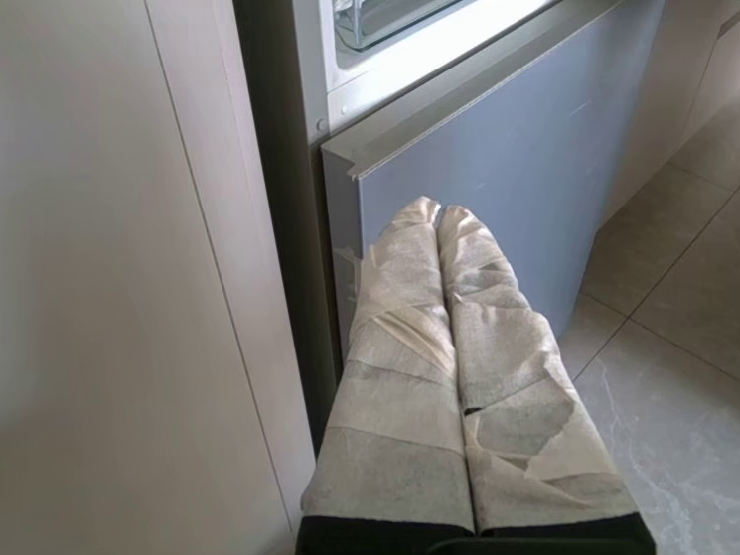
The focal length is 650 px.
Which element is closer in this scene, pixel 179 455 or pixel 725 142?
pixel 179 455

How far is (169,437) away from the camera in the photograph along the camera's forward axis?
0.66 meters

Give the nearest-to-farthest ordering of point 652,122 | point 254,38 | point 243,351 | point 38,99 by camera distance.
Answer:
point 38,99 → point 254,38 → point 243,351 → point 652,122

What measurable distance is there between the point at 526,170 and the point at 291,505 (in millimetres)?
585

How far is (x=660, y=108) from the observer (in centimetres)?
139.1

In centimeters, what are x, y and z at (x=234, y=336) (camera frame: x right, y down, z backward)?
(-13.4, 5.8, -65.6)

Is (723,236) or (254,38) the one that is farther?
(723,236)

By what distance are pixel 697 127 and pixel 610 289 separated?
61.0 centimetres

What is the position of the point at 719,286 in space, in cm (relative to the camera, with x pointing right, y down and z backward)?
(79.9, 2.0, -149.5)

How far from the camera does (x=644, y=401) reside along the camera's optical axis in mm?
1294

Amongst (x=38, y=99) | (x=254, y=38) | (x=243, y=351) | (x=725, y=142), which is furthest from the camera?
(x=725, y=142)

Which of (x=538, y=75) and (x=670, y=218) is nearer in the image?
(x=538, y=75)

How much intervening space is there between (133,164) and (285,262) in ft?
0.82

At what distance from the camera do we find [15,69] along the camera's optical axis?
1.205 ft

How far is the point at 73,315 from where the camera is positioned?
19.19 inches

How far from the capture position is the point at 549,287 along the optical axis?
1.12m

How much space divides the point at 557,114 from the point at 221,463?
0.57 m

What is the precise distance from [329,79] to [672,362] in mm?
1097

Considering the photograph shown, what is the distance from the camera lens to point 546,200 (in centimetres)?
90.0

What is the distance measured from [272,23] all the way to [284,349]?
369 millimetres

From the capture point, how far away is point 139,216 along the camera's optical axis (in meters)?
0.49

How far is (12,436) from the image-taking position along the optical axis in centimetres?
50.2

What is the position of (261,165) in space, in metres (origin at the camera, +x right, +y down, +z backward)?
(-0.094, -0.097, -0.567)
